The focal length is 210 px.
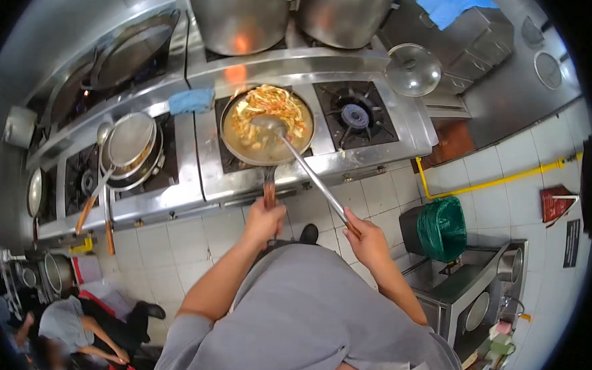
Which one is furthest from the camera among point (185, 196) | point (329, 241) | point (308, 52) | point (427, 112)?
point (329, 241)

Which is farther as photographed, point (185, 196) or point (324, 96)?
point (324, 96)

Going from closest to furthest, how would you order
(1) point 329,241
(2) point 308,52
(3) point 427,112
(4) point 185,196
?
(4) point 185,196 < (2) point 308,52 < (3) point 427,112 < (1) point 329,241

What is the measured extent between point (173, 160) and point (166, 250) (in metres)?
1.049

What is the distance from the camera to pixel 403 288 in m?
0.373

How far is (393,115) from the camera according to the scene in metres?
0.798

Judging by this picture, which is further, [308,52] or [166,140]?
[308,52]

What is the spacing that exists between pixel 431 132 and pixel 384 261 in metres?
0.728

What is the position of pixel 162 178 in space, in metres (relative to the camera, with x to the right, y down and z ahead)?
(-0.479, -0.022, 0.622)

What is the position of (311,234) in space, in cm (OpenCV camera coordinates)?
(11.3, 35.0, 141.8)

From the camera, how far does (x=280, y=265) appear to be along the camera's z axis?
0.417 m

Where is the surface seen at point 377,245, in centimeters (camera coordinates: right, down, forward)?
(17.6, 12.9, 40.2)

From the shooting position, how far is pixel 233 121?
0.620m

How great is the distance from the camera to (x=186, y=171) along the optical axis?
629 mm

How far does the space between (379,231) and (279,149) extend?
406mm

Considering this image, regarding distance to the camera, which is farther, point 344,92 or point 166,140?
point 344,92

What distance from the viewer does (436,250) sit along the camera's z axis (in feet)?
3.679

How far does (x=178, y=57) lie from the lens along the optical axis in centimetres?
59.0

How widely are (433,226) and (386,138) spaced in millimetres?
814

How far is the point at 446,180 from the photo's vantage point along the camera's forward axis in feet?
4.199

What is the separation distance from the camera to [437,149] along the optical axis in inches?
49.87

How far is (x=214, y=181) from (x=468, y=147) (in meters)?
1.589

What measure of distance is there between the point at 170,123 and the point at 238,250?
582mm
